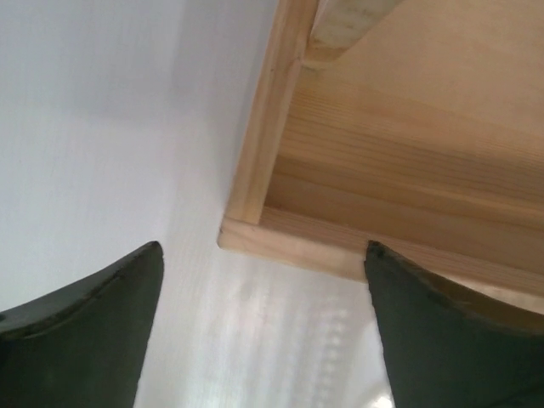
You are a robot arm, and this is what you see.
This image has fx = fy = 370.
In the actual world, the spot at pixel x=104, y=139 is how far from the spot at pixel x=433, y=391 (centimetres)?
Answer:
20.0 centimetres
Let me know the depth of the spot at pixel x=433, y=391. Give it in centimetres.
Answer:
8.9 centimetres
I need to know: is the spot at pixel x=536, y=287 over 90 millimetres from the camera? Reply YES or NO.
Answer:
YES
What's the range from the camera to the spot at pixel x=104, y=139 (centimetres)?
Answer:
21.0 centimetres
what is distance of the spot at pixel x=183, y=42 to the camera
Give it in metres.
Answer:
0.200 metres
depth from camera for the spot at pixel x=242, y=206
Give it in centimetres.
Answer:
16.9 centimetres
